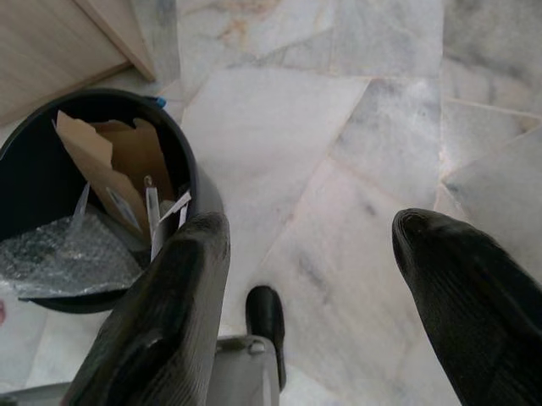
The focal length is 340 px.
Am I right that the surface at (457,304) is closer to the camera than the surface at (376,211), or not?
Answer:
yes
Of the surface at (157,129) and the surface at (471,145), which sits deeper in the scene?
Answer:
surface at (471,145)
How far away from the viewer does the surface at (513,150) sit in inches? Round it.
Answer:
26
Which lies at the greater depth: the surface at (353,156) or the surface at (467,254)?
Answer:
surface at (353,156)
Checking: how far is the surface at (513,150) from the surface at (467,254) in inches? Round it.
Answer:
29
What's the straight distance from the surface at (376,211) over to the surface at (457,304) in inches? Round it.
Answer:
24
